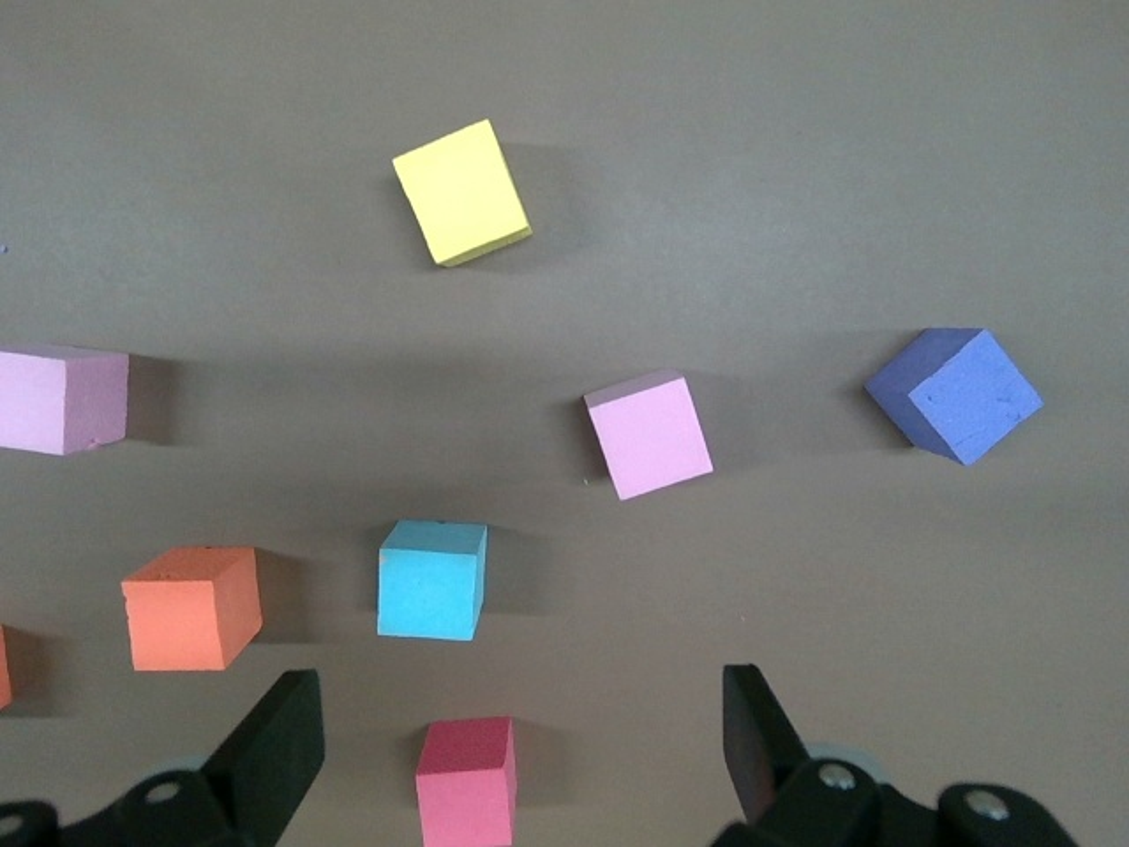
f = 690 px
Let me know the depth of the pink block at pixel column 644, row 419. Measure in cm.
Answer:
40.5 cm
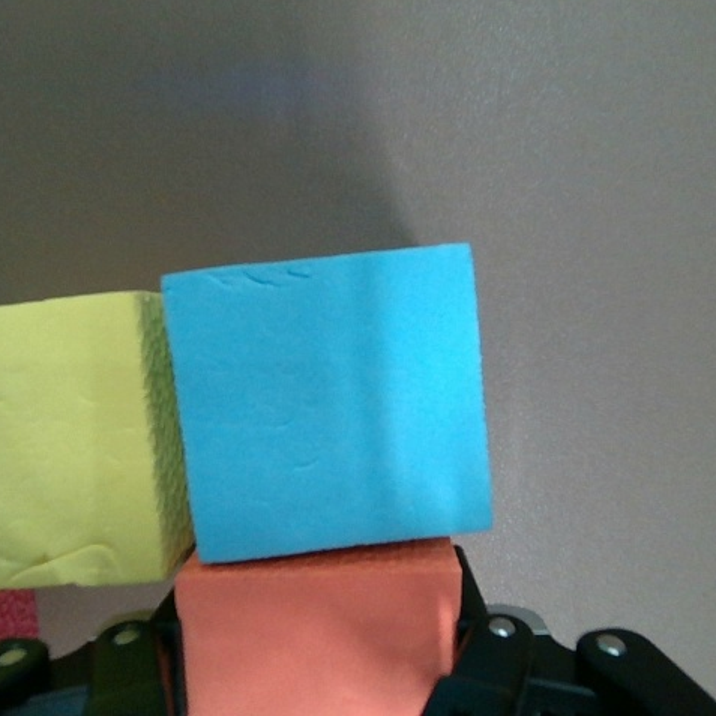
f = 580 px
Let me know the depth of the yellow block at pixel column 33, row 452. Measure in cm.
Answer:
11.5 cm
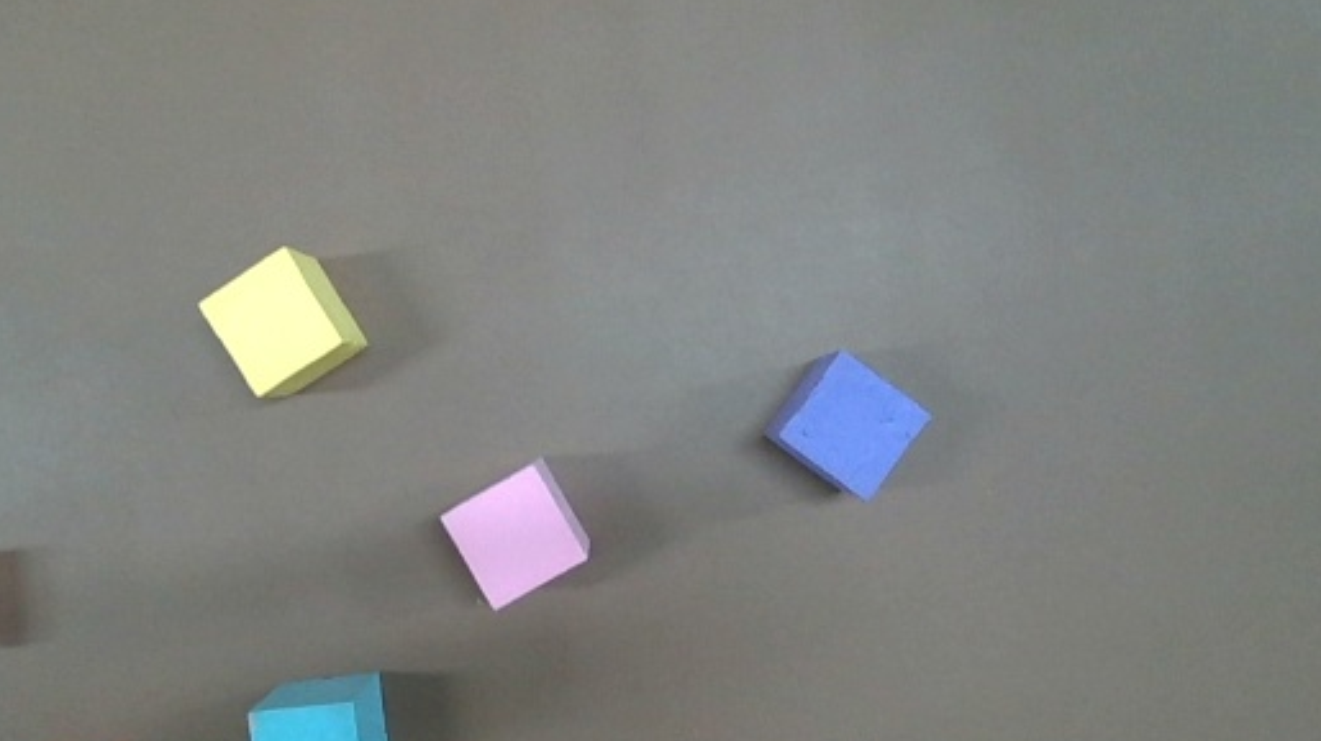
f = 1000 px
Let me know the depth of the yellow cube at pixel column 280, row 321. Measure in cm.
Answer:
54.6 cm
